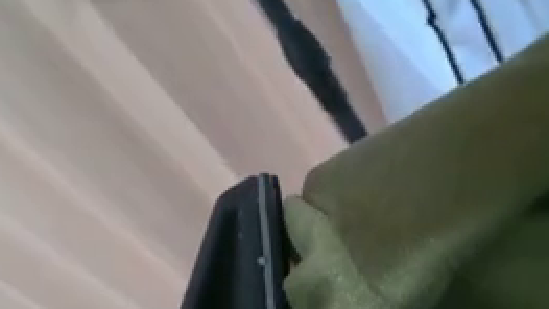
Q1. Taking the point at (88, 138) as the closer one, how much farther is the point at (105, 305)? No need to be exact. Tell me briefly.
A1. About 12 inches further away.

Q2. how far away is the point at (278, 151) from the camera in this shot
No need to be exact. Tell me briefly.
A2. Approximately 40 inches.

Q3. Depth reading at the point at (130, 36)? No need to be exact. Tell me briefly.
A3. Maybe 34 inches.

